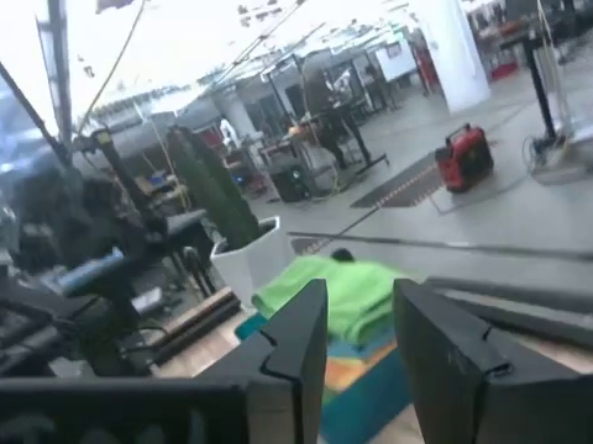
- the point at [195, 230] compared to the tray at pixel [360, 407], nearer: the tray at pixel [360, 407]
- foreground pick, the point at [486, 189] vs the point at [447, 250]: the point at [447, 250]
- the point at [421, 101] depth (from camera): 5.07 metres
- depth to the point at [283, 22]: 4.79 metres
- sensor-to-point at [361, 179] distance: 4.89 metres
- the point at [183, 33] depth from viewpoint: 4.66 metres
